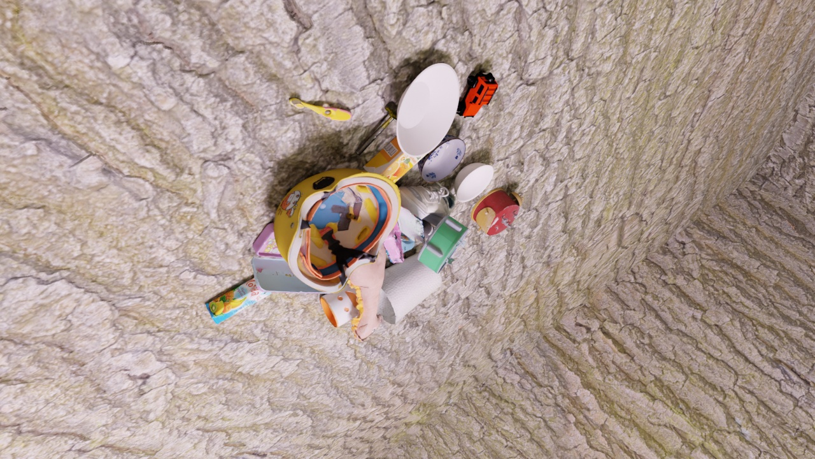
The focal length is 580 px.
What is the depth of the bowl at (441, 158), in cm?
121.1
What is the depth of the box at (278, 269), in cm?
117.7
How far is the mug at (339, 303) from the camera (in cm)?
140.6
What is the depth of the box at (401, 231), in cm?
125.0
